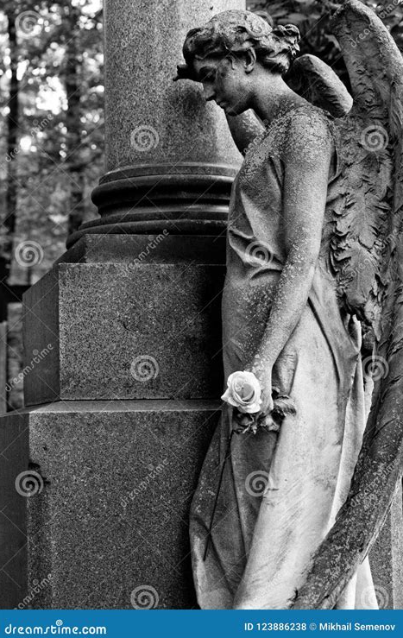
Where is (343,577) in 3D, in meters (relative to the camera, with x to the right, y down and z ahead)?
(0.61, 1.11, 4.92)

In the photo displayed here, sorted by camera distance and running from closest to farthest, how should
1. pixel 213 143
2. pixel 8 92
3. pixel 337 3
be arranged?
pixel 213 143
pixel 337 3
pixel 8 92

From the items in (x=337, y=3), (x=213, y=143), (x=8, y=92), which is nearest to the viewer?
(x=213, y=143)

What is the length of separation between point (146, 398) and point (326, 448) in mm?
993

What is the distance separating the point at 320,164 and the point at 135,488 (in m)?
1.78

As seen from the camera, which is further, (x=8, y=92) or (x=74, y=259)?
(x=8, y=92)

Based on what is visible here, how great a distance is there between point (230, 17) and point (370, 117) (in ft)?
2.84

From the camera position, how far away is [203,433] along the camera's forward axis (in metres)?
5.69

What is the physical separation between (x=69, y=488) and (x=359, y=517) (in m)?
1.41

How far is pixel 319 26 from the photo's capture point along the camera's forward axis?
10.3 meters

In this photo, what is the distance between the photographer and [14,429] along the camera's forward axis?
5.86 metres

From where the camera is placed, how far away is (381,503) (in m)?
4.99

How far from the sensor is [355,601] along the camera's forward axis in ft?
17.6

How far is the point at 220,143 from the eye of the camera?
21.3ft

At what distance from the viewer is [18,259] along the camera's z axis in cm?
1911

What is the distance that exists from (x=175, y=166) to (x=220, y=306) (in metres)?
0.92

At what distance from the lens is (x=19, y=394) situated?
23125mm

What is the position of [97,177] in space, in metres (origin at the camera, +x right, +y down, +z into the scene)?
(-1.77, -2.41, 19.53)

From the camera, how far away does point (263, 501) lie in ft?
16.8

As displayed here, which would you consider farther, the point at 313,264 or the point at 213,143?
the point at 213,143

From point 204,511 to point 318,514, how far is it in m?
0.58

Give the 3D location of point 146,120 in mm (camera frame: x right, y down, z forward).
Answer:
(-308, -1106, 6384)

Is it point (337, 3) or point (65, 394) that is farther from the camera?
point (337, 3)
